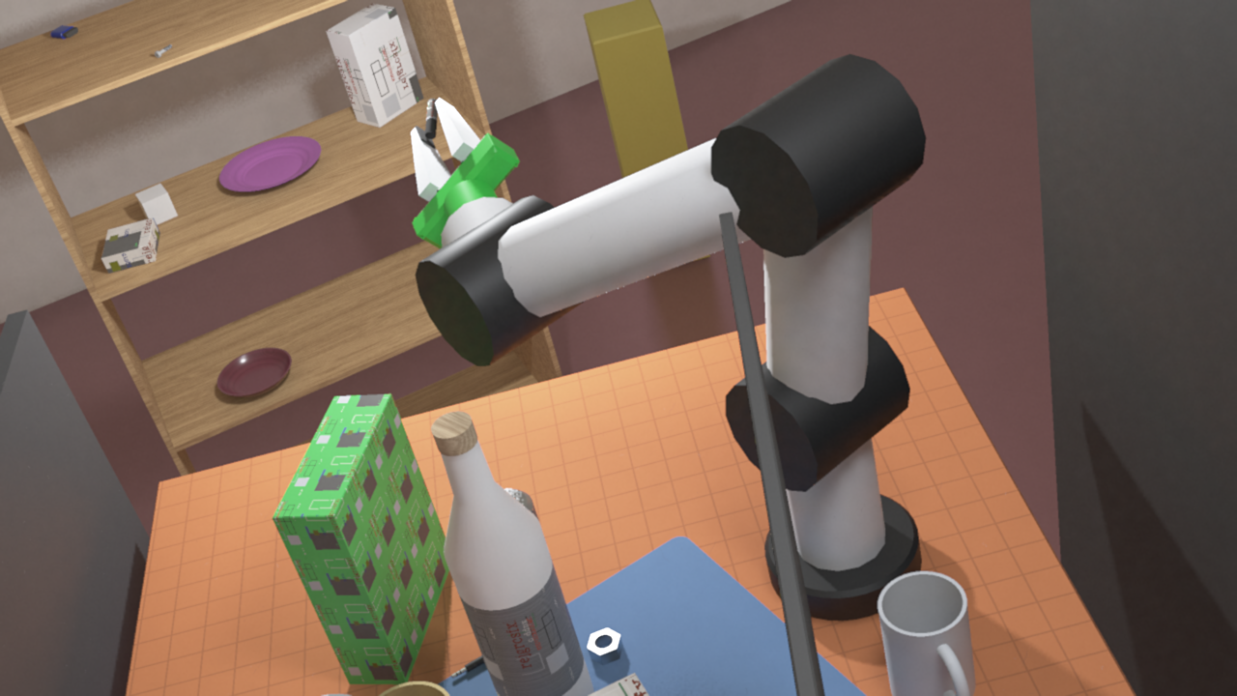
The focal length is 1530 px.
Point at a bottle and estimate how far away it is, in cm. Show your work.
Position in the image: (505, 576)
Endpoints: (452, 575), (546, 544)
Size in pixels = sqrt((546 - 452)^2 + (575 - 544)^2) = 99 px
True size: about 7.3 cm
Depth = focal length * true size / size in pixels = 1530 * 7.3 / 99 = 112.8 cm
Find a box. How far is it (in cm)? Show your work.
Position in the image: (365, 538)
Endpoints: (320, 425), (412, 668)
Size in pixels = sqrt((412 - 320)^2 + (668 - 425)^2) = 260 px
True size: about 22.7 cm
Depth = focal length * true size / size in pixels = 1530 * 22.7 / 260 = 133.6 cm
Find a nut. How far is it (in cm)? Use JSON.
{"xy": [608, 652], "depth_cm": 127.6}
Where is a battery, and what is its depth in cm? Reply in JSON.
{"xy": [431, 120], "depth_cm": 145.7}
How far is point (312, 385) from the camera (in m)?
2.460
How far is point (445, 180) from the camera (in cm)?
140.2
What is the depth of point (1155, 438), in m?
1.440
